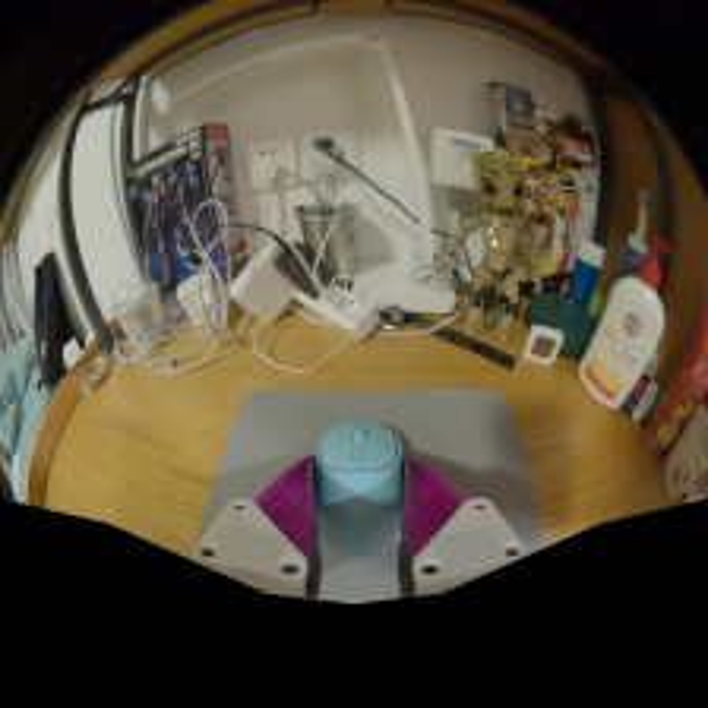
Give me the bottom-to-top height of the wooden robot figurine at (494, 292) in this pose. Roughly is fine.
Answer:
8 inches
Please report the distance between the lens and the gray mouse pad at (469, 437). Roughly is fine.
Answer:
8 inches
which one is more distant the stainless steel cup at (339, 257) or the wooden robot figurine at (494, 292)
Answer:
the stainless steel cup
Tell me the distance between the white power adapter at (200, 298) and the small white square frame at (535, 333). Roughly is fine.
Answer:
15 inches
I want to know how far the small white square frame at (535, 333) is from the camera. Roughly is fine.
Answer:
10 inches
